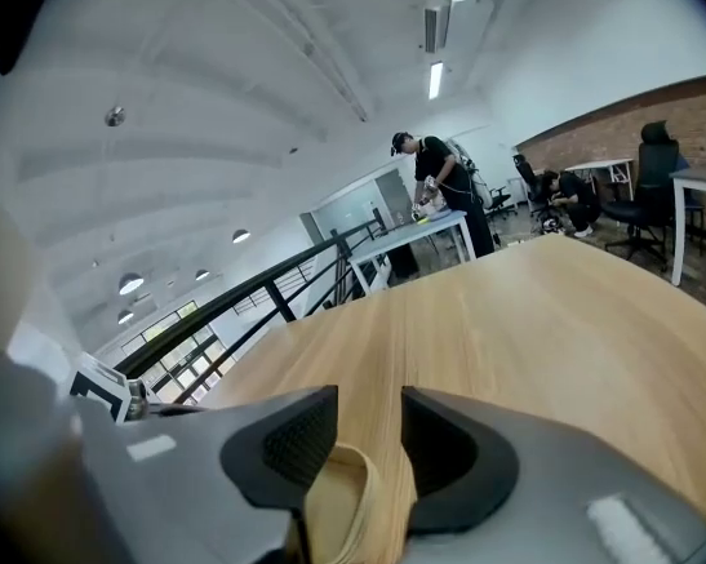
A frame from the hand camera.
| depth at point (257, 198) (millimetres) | 5100 |
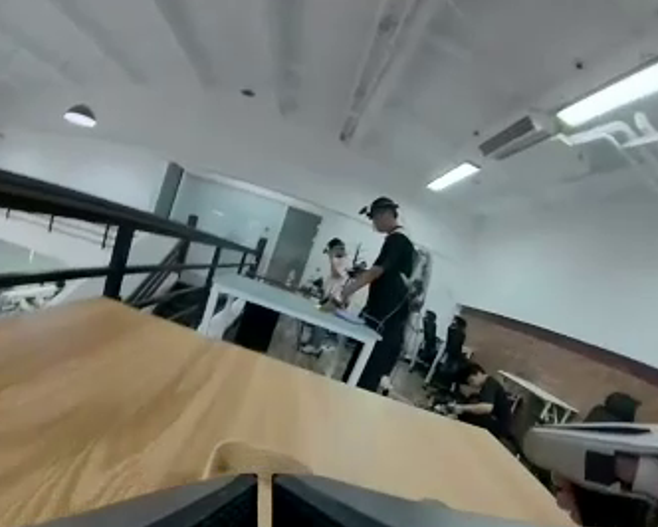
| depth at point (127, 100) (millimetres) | 4374 |
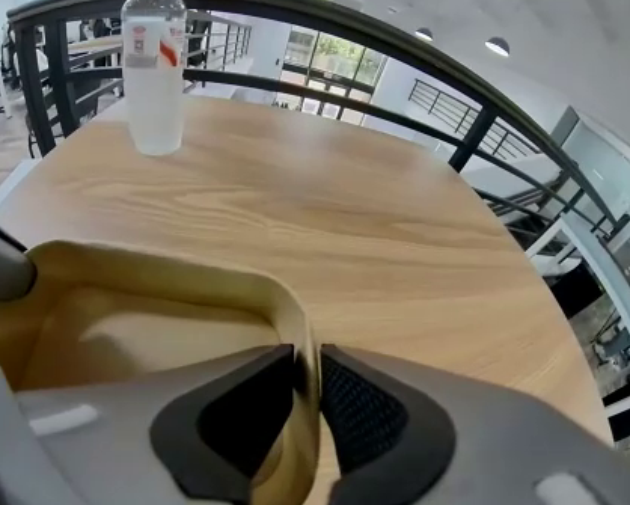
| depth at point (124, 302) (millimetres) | 125 |
